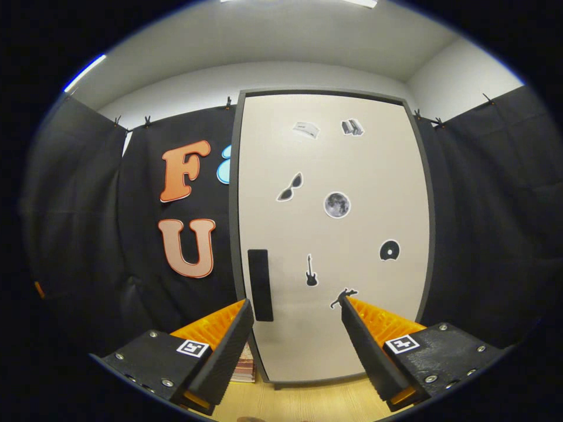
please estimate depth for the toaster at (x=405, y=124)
not in this picture
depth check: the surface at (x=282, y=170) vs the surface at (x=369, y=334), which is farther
the surface at (x=282, y=170)
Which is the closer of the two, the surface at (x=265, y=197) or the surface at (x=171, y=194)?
the surface at (x=265, y=197)
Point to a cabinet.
(x=363, y=176)
